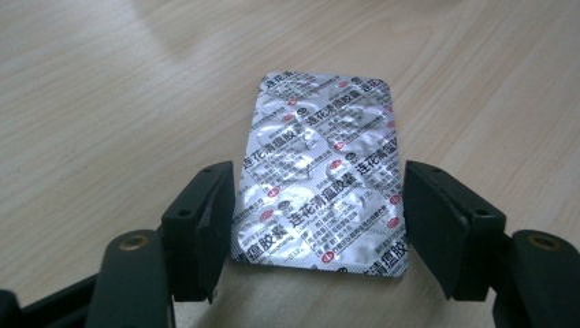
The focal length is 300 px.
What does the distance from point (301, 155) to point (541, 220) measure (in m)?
0.093

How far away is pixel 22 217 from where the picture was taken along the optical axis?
4.31 inches

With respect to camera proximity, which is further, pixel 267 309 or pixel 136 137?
pixel 136 137

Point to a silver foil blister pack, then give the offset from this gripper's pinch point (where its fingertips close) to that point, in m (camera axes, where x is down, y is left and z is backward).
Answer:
(322,170), offset (-0.006, -0.001, 0.019)

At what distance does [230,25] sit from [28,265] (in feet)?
0.468

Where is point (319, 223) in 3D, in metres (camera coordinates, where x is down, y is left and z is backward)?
(0.017, -0.009, -0.087)

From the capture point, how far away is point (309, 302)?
3.76 inches

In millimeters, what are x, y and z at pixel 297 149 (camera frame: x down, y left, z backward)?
(-5, -2, -98)

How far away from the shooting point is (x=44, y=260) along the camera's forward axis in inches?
4.01

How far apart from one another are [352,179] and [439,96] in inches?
3.12

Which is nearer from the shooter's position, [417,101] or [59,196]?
[59,196]

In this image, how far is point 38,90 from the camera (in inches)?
5.58

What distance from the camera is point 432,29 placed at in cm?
16.6

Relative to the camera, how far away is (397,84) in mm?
144

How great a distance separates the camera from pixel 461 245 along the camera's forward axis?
67 millimetres

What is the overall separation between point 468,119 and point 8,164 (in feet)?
0.648

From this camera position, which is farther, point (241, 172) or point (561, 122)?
point (561, 122)

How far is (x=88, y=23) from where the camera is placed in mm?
168
